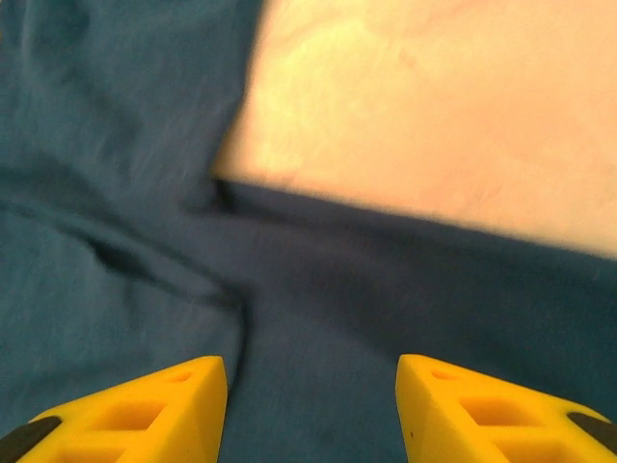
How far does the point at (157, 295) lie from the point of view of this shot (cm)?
~16.5 cm.
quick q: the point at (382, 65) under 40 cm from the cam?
Yes.
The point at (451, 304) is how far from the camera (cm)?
~12.8 cm.
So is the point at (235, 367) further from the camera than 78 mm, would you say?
Yes.
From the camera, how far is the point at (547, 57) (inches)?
~5.6 in.
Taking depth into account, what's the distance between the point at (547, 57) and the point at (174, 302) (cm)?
~17.7 cm.
